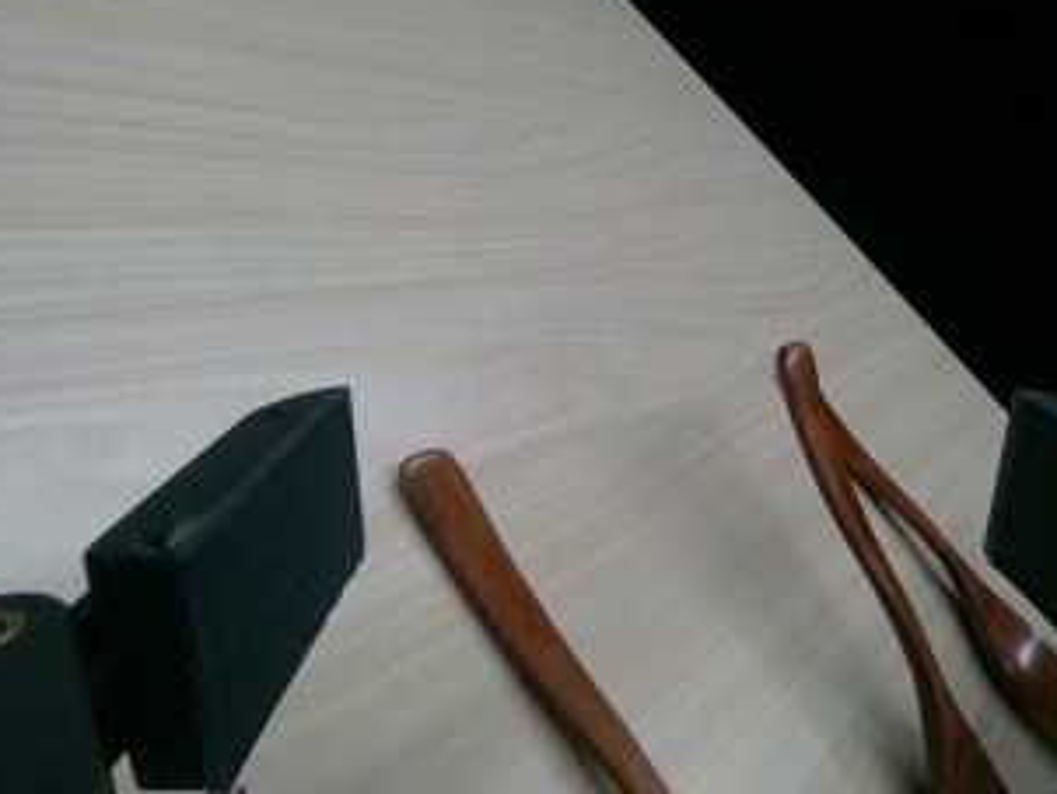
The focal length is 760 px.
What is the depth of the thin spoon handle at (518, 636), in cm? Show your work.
Real size ≈ 1.3 cm
Edge pixels: (502, 647), (549, 617)
Size in the image = √((549 − 502)² + (647 − 617)²) = 56 px
Distance = focal length × real size / size in the image = 760 × 1.3 / 56 = 17.6 cm
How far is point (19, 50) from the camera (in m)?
0.21
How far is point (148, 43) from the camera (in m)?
0.24
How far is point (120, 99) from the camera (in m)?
0.22
